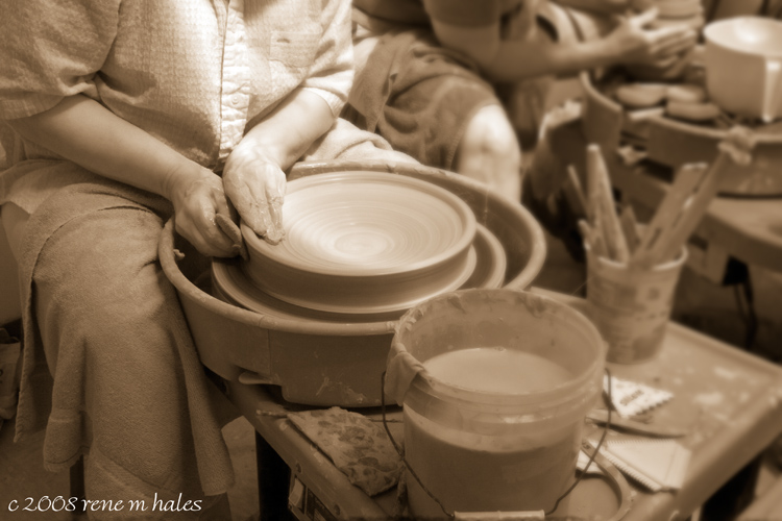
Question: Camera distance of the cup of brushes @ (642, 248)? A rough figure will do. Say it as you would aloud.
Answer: forty-six inches

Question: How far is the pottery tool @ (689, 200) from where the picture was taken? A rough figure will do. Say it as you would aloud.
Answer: forty-seven inches

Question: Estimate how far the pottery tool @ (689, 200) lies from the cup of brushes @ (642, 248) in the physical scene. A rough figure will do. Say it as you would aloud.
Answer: three inches

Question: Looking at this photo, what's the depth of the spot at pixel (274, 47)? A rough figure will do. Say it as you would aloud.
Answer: forty-two inches

